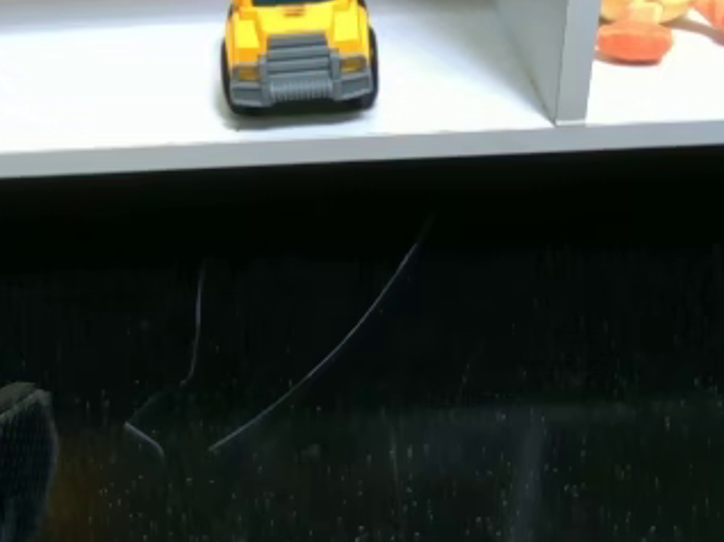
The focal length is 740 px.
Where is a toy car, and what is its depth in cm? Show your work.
Position in the image: (301, 55)
Edges: (230, 11), (364, 5)
Span in the image = sqrt((364 - 230)^2 + (11 - 5)^2) = 134 px
Actual span: about 5.2 cm
Distance = focal length * actual span / span in the image = 740 * 5.2 / 134 = 28.7 cm
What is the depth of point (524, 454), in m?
0.28
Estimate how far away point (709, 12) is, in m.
0.35
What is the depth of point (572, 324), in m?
0.33
